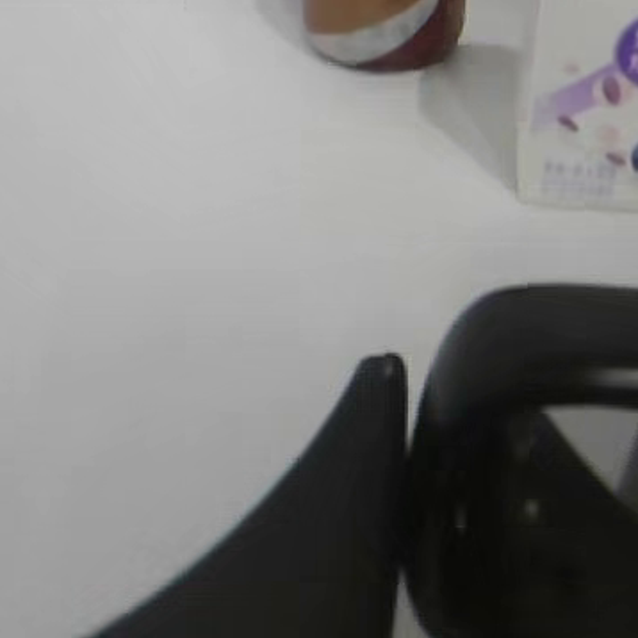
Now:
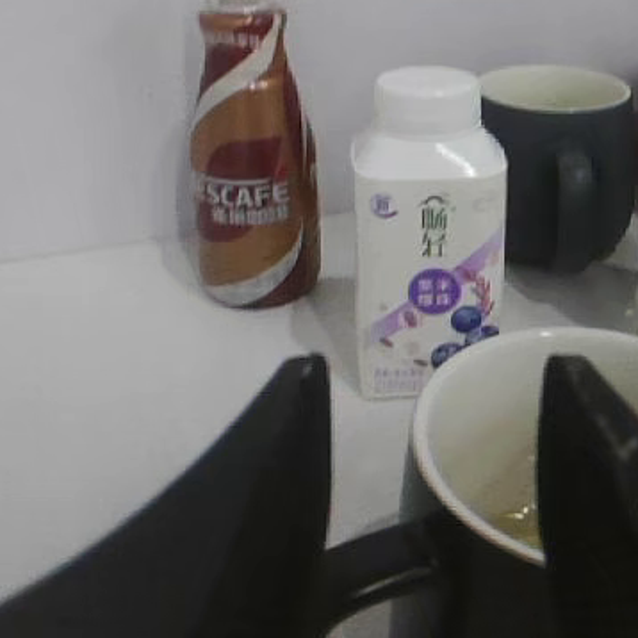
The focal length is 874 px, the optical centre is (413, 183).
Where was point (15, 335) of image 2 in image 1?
[58, 72]
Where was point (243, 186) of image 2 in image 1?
out of view
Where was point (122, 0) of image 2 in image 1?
out of view
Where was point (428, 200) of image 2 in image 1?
out of view
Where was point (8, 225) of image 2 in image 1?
out of view
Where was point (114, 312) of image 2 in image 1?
[188, 58]
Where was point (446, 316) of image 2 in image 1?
out of view
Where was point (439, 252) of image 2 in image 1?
out of view
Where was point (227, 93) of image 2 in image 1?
out of view
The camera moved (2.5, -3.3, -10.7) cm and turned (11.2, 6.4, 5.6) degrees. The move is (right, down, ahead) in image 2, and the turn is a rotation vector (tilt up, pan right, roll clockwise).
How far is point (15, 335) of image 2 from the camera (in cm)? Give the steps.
In image 1: (58, 72)
Lens distortion: small
With the camera's turn undone = (58, 72) rotated by (-11.2, -6.4, -5.6) degrees = (-62, 284)
Shift in x = -62 - 15 = -77 px
Pixels from centre = -62 - 413 = -475 px
Depth = (focal length * move right - pixels from centre * move ahead) / shift = (874 * 2.5 - (-475) * (-10.7)) / (-77) = (2185 - 5082.5) / (-77) = -2897.5 / (-77) = 37.6 cm
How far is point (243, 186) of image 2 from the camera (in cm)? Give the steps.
In image 1: out of view, so can't triangulate
Depth by eye ~ 37.0 cm
